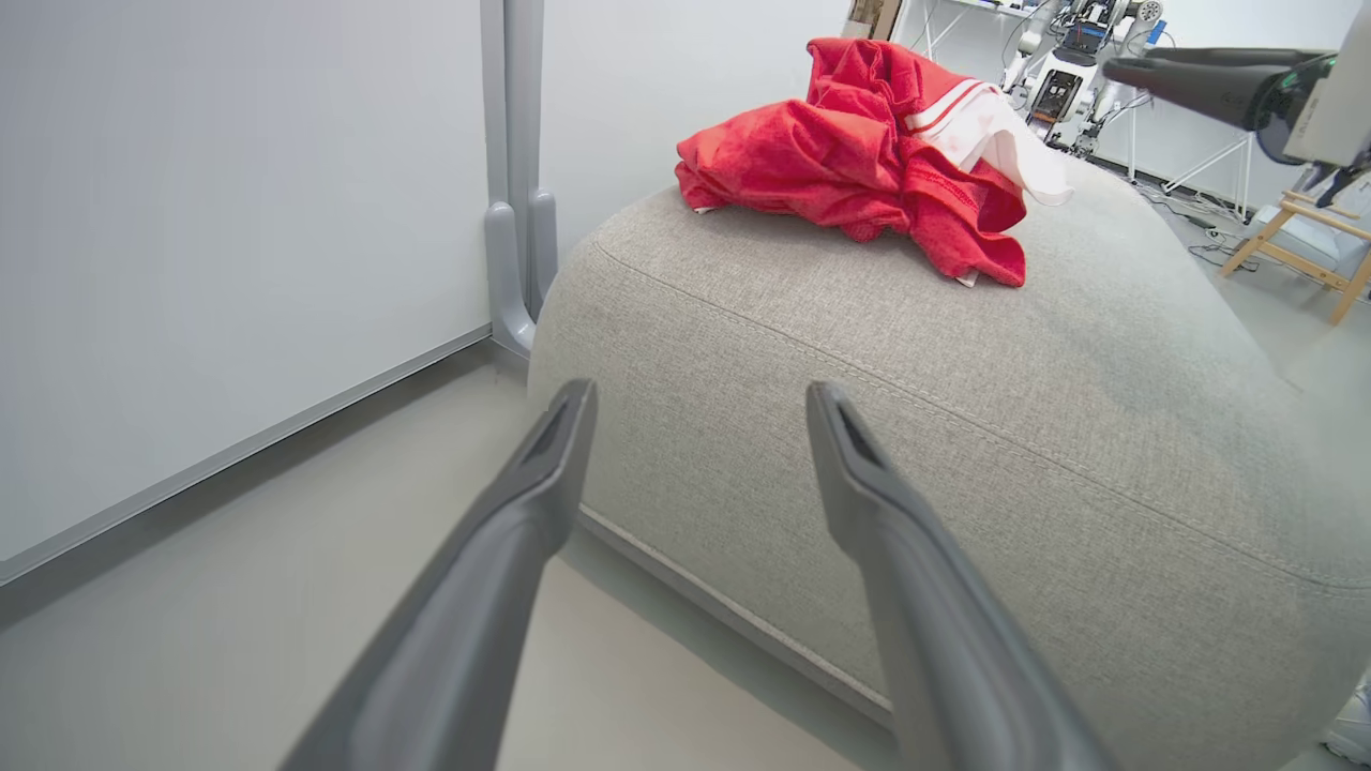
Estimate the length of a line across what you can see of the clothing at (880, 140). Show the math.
Actual size ≈ 12.9 cm
Edges: (854, 239), (905, 49)
Size in pixels = √((905 - 854)² + (239 - 49)²) = 197 px
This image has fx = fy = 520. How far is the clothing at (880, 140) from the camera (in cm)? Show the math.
Depth = focal length · actual size / size in pixels = 520 · 12.9 / 197 = 34.1 cm
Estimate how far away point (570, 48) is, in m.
0.60
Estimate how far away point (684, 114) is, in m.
0.86
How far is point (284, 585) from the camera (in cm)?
44.7
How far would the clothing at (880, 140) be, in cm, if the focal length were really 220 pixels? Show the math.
Depth = focal length · actual size / size in pixels = 220 · 12.9 / 197 = 14.4 cm
